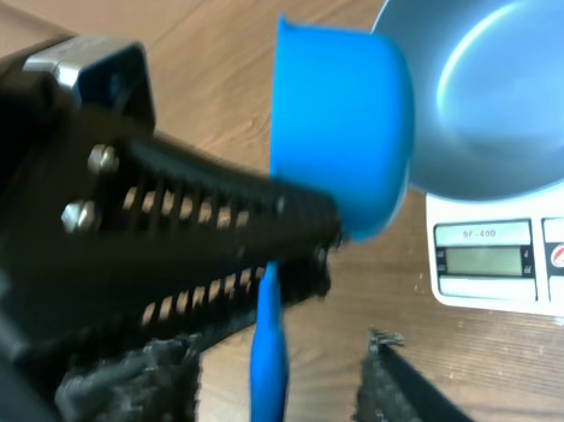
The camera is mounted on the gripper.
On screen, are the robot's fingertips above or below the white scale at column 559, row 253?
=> Below.
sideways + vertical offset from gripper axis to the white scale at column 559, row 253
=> 17.3cm right / 5.3cm down.
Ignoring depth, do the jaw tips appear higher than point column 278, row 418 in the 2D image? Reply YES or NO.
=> YES.
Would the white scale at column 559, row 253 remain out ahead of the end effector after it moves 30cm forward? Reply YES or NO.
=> NO.
